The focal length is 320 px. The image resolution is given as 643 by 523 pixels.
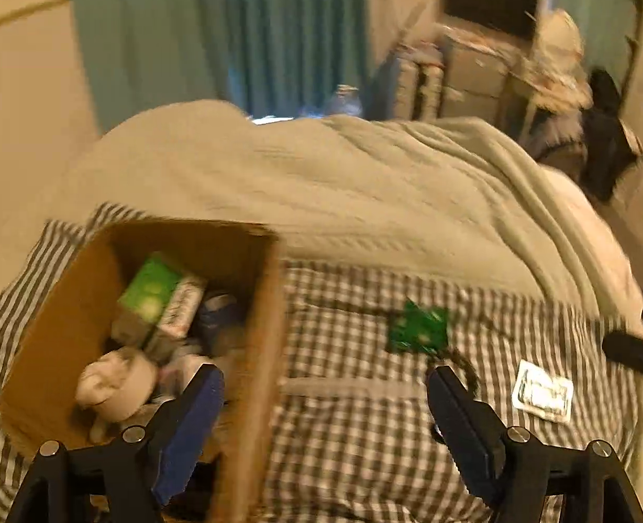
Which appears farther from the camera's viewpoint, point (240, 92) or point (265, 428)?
point (240, 92)

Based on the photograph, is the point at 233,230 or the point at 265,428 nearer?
the point at 265,428

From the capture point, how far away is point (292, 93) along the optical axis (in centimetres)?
217.5

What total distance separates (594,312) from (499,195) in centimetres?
29.5

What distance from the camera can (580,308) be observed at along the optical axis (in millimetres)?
406

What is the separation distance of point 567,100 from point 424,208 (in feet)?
6.607

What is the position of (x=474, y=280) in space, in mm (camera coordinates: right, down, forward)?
(214, 24, 416)

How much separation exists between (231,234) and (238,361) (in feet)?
0.410

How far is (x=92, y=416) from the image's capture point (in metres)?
0.273

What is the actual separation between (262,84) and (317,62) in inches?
17.26

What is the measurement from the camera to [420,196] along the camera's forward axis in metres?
0.572

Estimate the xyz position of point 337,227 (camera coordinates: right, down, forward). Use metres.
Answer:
(0.023, -0.050, 0.469)

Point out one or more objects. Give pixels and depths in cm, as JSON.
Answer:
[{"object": "box", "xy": [253, 376], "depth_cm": 21.3}]

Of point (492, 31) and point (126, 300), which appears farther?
point (492, 31)

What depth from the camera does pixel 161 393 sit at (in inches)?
10.27

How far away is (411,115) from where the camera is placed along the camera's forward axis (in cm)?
184.5

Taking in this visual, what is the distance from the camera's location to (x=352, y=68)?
1.972 meters

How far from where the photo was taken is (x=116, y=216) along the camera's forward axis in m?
0.434
